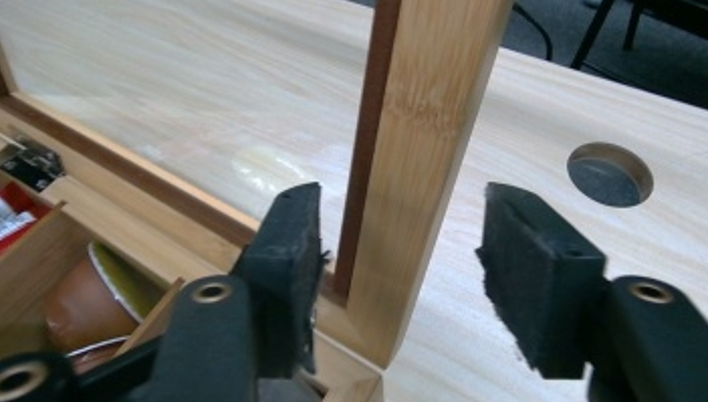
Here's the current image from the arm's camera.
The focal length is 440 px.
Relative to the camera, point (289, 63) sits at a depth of 13.4 inches.
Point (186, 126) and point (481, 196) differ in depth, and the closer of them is point (481, 196).
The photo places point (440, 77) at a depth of 3.3 inches.
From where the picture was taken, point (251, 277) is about 2.7 inches away.
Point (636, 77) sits 45.8 inches from the camera.
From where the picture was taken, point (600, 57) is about 48.0 inches away.
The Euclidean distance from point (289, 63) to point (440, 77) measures 10.9 inches.
